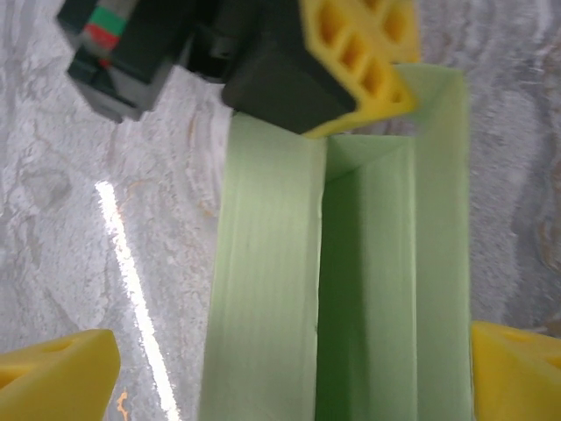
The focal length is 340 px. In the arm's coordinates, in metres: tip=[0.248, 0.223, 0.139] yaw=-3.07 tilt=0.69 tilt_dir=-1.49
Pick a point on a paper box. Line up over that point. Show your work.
Paper box: at (263, 289)
Where the gripper would land: (285, 334)
Gap right in the image ≈ -0.007 m
Gap up in the image ≈ 0.014 m
Image right, in the arm's axes = (cos(yaw), sin(yaw)) = (cos(-3.07), sin(-3.07)) = (-0.997, -0.072)
Image up, in the arm's axes = (-sin(yaw), cos(yaw)) = (0.072, -0.997)
Move = gap right * image right + gap up * image up = -0.007 * (-0.997, -0.072) + 0.014 * (0.072, -0.997) = (0.008, -0.013) m
New position = tip + move = (0.248, 0.223) + (0.008, -0.013) = (0.256, 0.210) m
Distance to move = sqrt(0.008^2 + (-0.013)^2) = 0.015 m
Lined up before the move (within 0.02 m)? 0.015 < 0.02, so yes
